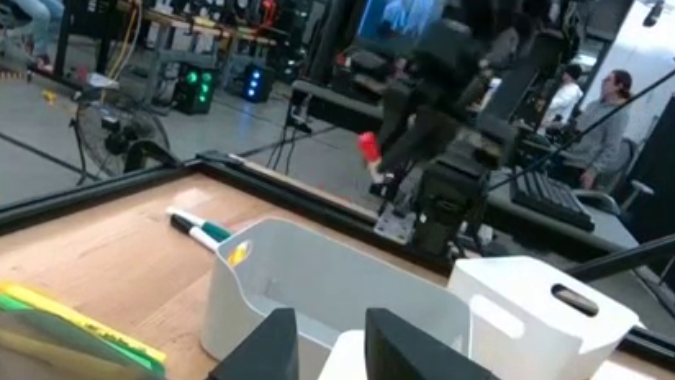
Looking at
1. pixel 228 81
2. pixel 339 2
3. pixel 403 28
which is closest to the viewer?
pixel 339 2

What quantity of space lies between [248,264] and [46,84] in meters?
3.62

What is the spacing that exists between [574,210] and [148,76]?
301.6 centimetres

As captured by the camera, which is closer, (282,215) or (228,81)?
(282,215)

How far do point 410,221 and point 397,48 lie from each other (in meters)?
0.60

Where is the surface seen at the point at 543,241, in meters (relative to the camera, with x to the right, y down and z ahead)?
(0.383, 0.100, 1.044)

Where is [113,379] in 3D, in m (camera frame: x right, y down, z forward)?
(-0.140, 0.118, 0.310)

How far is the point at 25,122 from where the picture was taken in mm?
2888

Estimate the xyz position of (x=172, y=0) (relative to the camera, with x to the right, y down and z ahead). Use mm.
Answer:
(-1108, -1262, 3542)

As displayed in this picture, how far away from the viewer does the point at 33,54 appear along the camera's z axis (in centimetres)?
345.7

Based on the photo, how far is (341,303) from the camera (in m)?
0.47

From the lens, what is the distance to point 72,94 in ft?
11.35

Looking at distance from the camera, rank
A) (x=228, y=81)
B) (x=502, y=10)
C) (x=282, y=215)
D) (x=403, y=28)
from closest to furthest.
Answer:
1. (x=502, y=10)
2. (x=282, y=215)
3. (x=403, y=28)
4. (x=228, y=81)

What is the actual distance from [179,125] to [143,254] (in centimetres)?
304.9

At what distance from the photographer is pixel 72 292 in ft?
1.29

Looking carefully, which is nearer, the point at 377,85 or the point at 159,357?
the point at 159,357

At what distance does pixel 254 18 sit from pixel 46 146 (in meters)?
1.85

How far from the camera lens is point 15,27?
3389 mm

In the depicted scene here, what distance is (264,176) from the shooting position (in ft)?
2.67

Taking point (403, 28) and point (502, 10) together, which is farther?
point (403, 28)

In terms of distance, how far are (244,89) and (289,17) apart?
671 mm

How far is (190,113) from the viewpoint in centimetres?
376.8

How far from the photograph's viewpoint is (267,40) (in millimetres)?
3998
